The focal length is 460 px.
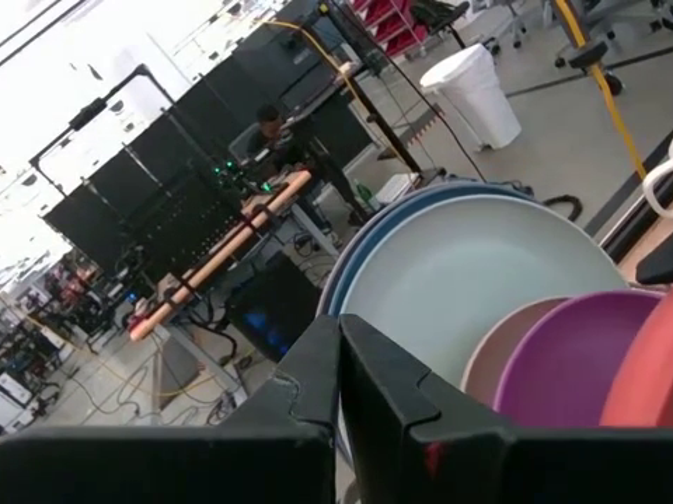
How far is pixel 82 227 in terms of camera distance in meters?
2.579

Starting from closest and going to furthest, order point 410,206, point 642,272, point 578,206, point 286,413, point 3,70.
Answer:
point 286,413
point 642,272
point 410,206
point 578,206
point 3,70

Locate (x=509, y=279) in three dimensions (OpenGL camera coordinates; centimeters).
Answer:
(14.8, -2.4, -40.3)

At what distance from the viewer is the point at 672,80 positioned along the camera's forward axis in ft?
7.843

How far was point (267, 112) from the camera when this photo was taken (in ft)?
8.839

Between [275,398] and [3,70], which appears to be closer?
[275,398]

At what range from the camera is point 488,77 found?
9.416 ft

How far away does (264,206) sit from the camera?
7.573ft

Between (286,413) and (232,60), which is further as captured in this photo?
(232,60)

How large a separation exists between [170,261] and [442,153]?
2191mm

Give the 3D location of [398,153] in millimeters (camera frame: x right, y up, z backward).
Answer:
(400, 643, -3010)

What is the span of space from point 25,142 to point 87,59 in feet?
2.143

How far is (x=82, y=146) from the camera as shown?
2676 mm

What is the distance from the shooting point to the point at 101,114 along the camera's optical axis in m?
2.671

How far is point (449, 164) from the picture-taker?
3.282 meters

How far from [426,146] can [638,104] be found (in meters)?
1.518

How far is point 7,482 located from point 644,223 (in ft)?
2.237
